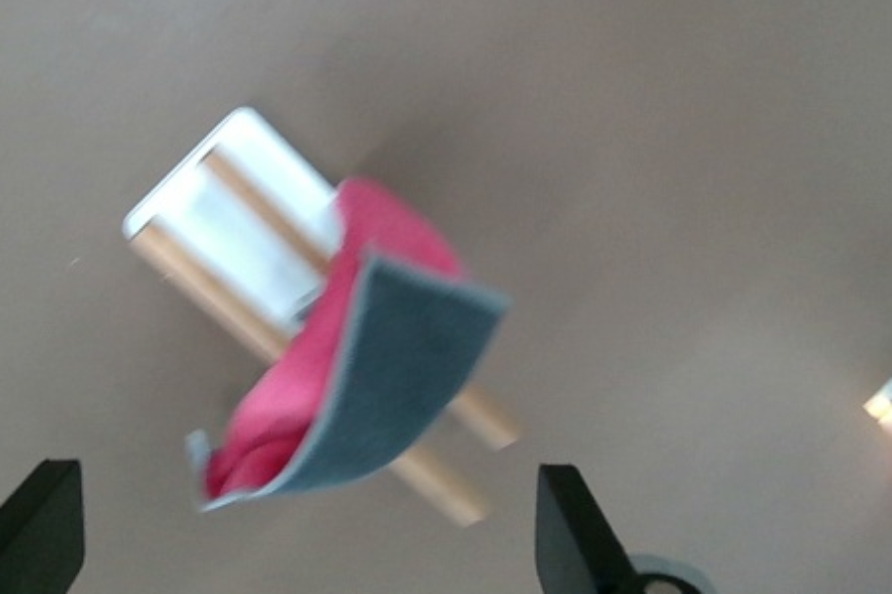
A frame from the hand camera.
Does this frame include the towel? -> Yes
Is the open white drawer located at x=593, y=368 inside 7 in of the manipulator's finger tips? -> This image doesn't seem to have an open white drawer in it.
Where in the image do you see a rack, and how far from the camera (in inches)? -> x=229, y=219, 19.0 in
